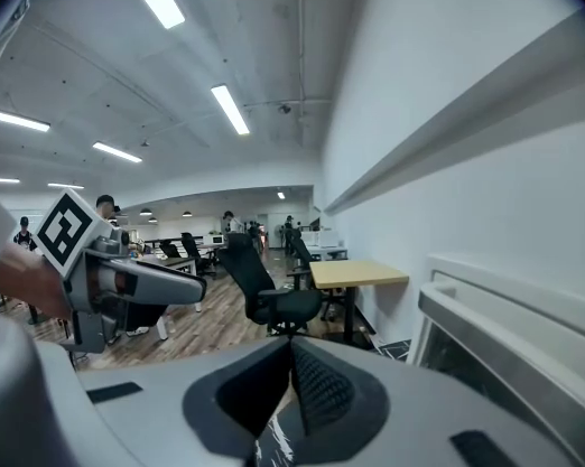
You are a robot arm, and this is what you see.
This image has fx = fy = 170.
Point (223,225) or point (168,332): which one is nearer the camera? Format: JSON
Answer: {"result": "point (168,332)"}
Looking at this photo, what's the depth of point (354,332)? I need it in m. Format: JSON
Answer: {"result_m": 1.40}
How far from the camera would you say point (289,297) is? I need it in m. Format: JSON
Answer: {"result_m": 1.25}
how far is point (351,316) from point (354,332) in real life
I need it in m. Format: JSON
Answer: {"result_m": 0.35}
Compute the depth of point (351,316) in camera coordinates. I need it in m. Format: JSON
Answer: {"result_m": 1.22}
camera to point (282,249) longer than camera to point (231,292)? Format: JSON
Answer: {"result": true}
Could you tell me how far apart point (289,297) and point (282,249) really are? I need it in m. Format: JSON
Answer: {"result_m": 3.28}
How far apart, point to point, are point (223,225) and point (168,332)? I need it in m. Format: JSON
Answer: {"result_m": 3.42}
